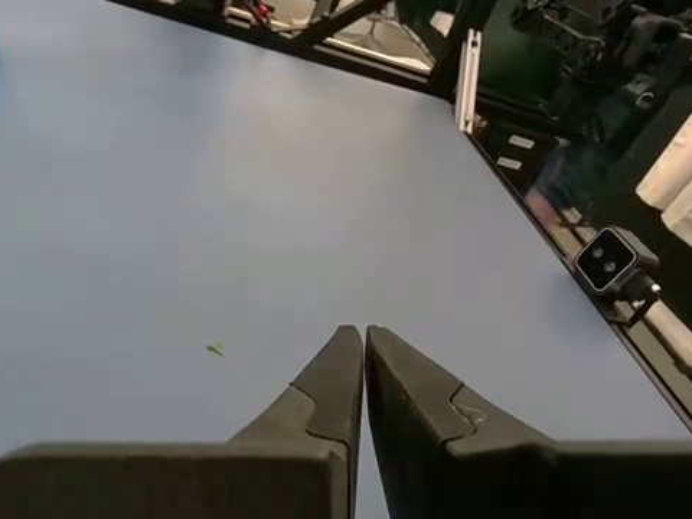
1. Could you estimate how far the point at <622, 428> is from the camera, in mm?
It's 297 millimeters away.
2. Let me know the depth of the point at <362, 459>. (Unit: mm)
Approximately 215 millimeters.
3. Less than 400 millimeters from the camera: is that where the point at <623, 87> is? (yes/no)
no
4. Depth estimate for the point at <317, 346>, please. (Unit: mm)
Approximately 257 millimeters.
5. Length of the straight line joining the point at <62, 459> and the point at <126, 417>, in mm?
About 178 millimeters apart.
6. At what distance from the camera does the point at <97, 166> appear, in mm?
308 millimeters.
